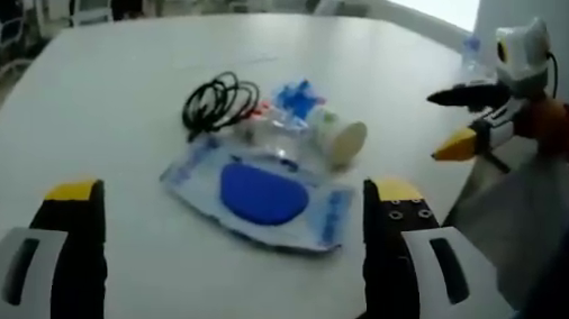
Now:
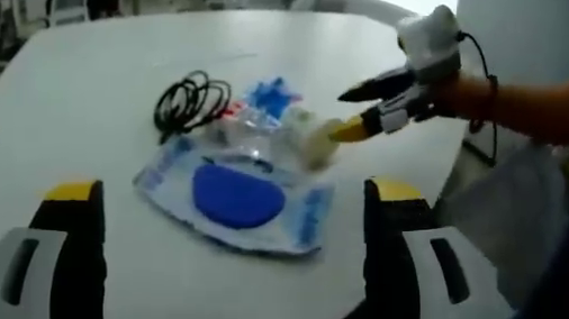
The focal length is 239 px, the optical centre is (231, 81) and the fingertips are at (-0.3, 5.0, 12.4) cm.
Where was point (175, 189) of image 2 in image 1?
[203, 185]
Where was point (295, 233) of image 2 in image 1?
[317, 230]
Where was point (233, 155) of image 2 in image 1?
[259, 154]
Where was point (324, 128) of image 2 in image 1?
[347, 131]
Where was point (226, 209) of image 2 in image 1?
[252, 206]
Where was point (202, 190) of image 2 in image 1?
[229, 187]
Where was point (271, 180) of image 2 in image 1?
[296, 179]
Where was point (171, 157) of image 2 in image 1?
[199, 155]
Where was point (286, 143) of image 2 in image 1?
[311, 144]
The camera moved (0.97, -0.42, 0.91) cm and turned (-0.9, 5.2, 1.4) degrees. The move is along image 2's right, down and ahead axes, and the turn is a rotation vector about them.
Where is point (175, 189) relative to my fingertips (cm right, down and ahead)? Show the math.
Same point in image 1: (203, 185)
Lens distortion: too large to triangulate
Depth ~ 24.3 cm
Right of the camera ~ -6.2 cm
Down from the camera ~ 12.0 cm
From the fingertips = (right, down, depth) - fingertips = (-6.2, 12.0, 24.3) - (-0.3, 5.0, 12.4) = (-5.9, 7.0, 11.9) cm
Would the fingertips close on that exact spot? no
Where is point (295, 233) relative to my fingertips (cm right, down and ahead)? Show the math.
Same point in image 1: (317, 230)
Lens distortion: too large to triangulate
Depth ~ 20.1 cm
Right of the camera ~ 6.5 cm
Down from the camera ~ 15.3 cm
From the fingertips = (right, down, depth) - fingertips = (6.5, 15.3, 20.1) - (-0.3, 5.0, 12.4) = (6.8, 10.3, 7.7) cm
Would the fingertips close on that exact spot? no
